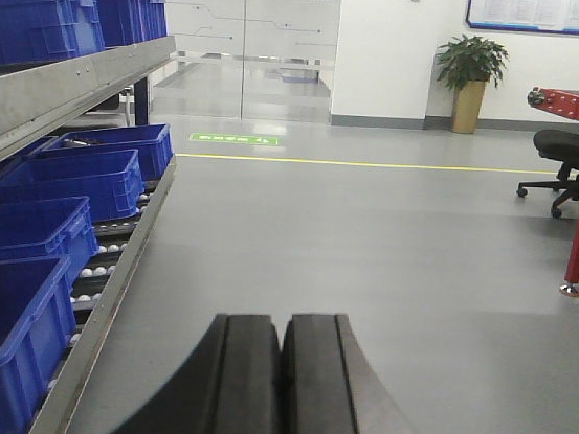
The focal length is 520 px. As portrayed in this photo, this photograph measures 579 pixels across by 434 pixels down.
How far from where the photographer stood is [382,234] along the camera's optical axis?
2620 millimetres

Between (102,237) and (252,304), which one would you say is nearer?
(102,237)

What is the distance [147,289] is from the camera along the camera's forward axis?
6.417 feet

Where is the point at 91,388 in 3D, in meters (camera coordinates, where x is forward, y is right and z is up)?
(1.451, -0.554, -0.482)

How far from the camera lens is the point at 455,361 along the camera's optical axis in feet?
5.559

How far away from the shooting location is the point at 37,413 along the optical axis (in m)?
0.870

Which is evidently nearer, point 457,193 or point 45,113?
point 45,113

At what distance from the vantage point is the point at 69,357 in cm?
98.1

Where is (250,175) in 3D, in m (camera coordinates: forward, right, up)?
(3.435, -0.257, 0.281)

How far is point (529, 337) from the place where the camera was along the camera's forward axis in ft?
6.088

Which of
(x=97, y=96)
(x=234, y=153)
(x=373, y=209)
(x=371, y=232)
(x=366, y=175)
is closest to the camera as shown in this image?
(x=97, y=96)

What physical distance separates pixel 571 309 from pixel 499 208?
1.134 m

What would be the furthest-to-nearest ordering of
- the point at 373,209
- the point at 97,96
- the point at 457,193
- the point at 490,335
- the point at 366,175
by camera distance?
1. the point at 366,175
2. the point at 457,193
3. the point at 373,209
4. the point at 490,335
5. the point at 97,96

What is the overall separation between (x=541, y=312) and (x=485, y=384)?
0.573m

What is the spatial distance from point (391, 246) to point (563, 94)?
1001mm

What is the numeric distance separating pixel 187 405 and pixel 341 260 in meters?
2.235

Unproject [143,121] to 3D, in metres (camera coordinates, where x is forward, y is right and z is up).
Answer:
(2.391, -0.682, 0.448)

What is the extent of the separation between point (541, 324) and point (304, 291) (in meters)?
0.873

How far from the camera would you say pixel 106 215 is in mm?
1699

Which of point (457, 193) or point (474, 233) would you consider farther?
point (457, 193)

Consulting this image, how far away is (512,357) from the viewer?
1741 millimetres

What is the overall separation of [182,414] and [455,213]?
305.4cm

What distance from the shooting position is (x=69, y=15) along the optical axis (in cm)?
113.2
